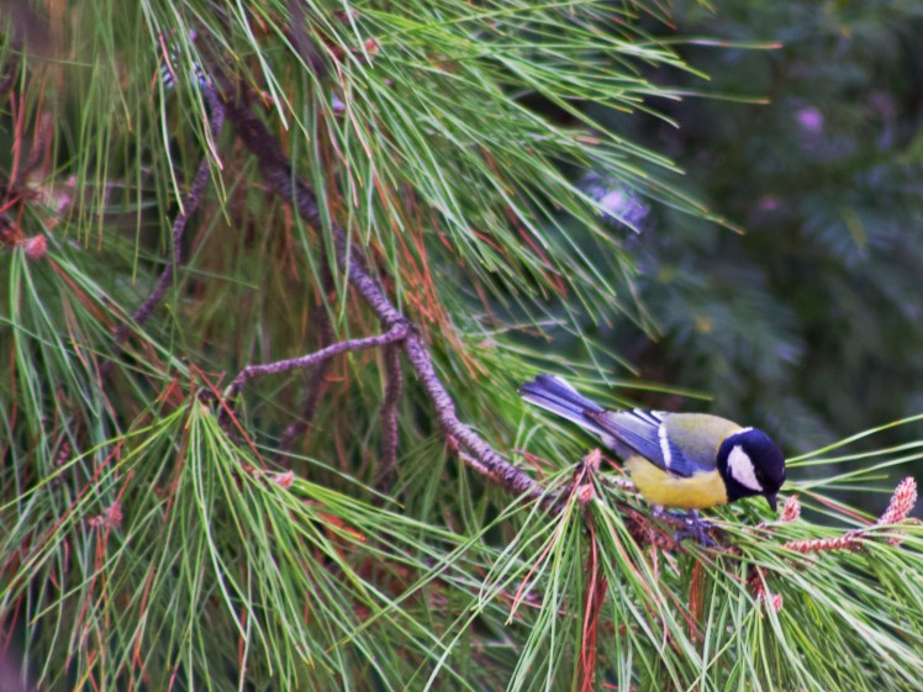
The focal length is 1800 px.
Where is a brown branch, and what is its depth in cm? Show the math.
Pixel: (367, 289)
Edge pixels: (223, 90), (526, 495)
Span in the image = √((526 - 223)² + (495 - 90)²) = 506 px
Real span ≈ 23.6 cm
Distance = focal length · real span / span in the image = 1800 · 23.6 / 506 = 84.0 cm
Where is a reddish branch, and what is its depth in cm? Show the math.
Pixel: (180, 223)
Edge pixels: (121, 339), (222, 106)
Span in the image = √((222 - 121)² + (339 - 106)²) = 254 px
Real span ≈ 11.6 cm
Distance = focal length · real span / span in the image = 1800 · 11.6 / 254 = 82.2 cm
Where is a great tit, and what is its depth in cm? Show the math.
Pixel: (673, 448)
Edge pixels: (520, 391), (779, 487)
Span in the image = √((779 - 520)² + (487 - 391)²) = 276 px
Real span ≈ 14.2 cm
Distance = focal length · real span / span in the image = 1800 · 14.2 / 276 = 92.6 cm
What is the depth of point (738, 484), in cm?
89.7
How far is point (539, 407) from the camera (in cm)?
91.2
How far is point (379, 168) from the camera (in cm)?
82.5
